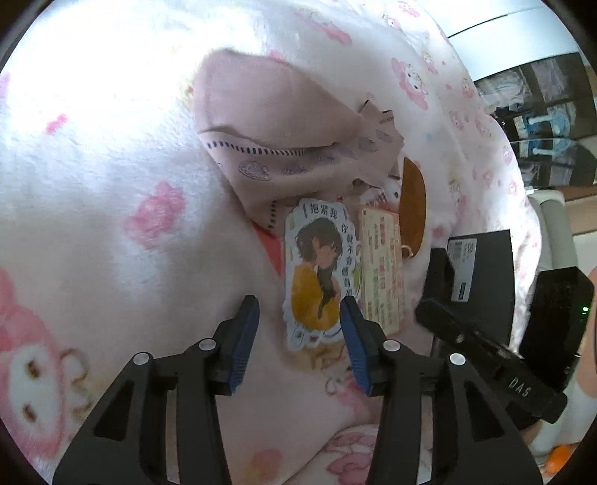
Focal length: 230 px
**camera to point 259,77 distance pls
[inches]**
Approximately 4.3 inches.

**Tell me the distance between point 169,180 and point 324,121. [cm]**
Straight line: 10.6 centimeters.

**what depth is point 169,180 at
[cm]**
Maybe 9.0 centimeters.

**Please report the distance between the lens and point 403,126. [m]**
Approximately 0.228 meters.

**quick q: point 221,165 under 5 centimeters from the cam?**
nope

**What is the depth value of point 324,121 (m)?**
Estimated at 0.139 meters.

